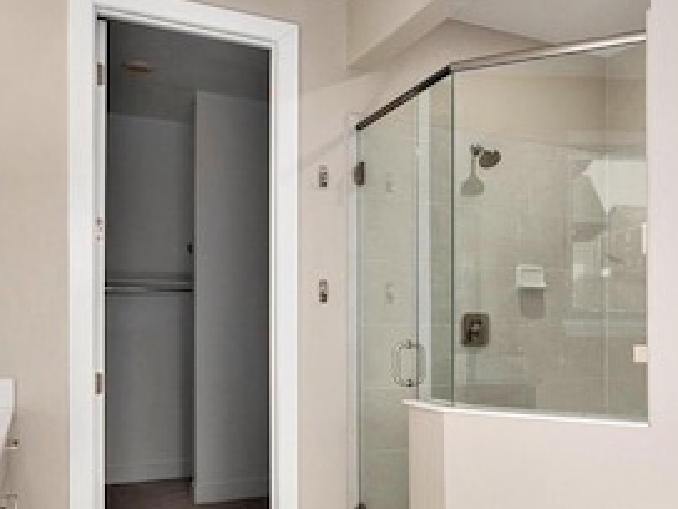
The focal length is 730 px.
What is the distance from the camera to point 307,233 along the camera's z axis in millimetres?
3429

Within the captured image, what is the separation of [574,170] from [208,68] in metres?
2.75

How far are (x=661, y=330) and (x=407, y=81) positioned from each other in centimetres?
189

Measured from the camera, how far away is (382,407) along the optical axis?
3264mm

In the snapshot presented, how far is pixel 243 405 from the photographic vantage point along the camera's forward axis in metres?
5.58

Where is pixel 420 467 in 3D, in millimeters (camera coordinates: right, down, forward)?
(305, 796, 2639)

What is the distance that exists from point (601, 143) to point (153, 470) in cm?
461

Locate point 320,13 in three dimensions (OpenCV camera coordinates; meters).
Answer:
(-0.05, -1.08, 3.57)

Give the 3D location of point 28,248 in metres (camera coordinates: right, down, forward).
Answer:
(-1.14, 0.00, 3.09)

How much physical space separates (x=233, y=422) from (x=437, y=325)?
120 inches

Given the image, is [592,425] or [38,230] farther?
[38,230]

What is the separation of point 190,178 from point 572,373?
4410 mm

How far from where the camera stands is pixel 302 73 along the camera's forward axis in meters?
3.50

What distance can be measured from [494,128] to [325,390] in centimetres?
141

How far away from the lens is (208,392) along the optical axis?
5.55 m

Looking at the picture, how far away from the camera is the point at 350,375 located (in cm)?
344

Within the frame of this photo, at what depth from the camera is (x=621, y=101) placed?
245cm

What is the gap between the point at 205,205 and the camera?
5614 mm

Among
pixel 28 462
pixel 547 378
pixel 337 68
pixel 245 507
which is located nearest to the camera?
pixel 547 378

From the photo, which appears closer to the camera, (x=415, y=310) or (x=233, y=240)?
(x=415, y=310)

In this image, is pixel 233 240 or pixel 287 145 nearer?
pixel 287 145

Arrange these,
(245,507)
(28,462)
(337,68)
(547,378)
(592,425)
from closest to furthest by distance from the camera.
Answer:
(592,425) → (547,378) → (28,462) → (337,68) → (245,507)

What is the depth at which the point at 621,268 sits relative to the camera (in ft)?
7.98
